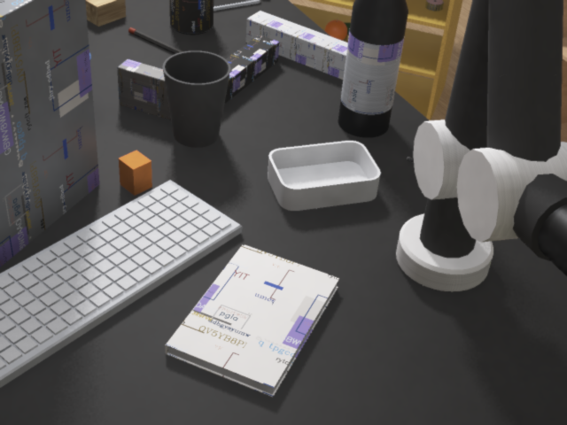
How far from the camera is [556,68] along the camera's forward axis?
791 millimetres

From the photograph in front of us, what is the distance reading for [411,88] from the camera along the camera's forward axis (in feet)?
9.463

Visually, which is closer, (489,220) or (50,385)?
(489,220)

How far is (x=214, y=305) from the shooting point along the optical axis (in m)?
0.968

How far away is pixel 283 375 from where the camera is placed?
2.990 feet

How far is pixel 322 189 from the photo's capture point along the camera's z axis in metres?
1.121

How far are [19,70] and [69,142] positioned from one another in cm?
14.5

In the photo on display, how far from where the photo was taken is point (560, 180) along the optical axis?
775mm

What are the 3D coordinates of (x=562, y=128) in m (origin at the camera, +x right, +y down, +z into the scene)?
(0.719, -0.216, 2.262)

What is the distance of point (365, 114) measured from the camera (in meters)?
1.251

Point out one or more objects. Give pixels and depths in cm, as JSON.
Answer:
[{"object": "box", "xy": [143, 88], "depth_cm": 126.2}, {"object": "block", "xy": [135, 173], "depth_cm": 111.2}]

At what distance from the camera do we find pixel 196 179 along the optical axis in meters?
1.169

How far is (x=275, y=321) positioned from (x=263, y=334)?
0.023m

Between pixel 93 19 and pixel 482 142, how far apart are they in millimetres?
813

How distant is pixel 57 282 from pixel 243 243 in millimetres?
229

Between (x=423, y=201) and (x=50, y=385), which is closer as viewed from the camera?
(x=50, y=385)

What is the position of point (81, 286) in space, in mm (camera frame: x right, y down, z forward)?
(-224, 82, 975)

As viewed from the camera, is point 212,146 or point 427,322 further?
point 212,146
